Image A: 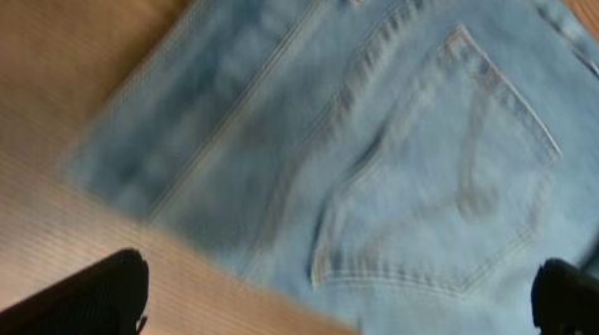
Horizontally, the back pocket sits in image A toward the right.
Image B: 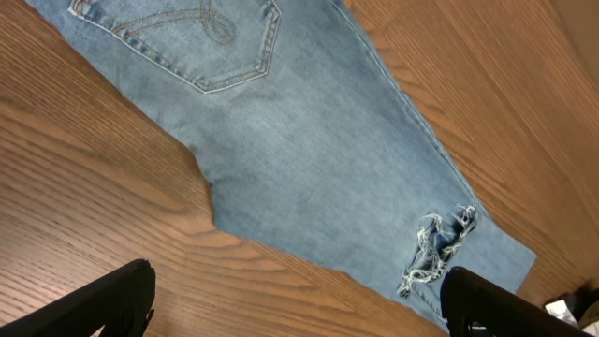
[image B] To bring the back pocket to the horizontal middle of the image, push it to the right.
